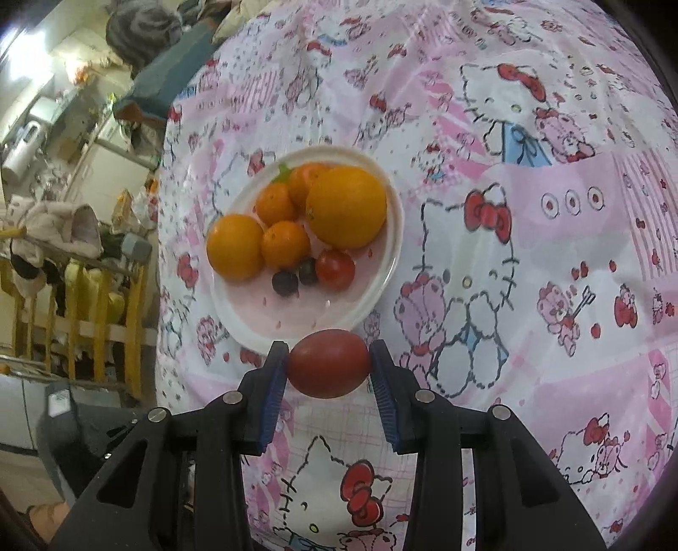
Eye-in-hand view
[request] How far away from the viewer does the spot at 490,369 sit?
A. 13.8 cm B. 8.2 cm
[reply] A
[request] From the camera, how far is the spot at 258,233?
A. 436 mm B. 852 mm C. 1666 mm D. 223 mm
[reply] D
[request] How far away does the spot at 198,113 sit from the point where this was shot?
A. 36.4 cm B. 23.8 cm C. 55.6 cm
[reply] A
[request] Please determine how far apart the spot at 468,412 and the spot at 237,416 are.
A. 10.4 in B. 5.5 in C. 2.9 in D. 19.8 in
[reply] C
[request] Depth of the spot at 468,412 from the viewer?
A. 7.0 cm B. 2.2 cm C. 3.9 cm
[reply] A
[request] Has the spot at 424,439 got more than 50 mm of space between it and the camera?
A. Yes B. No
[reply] A
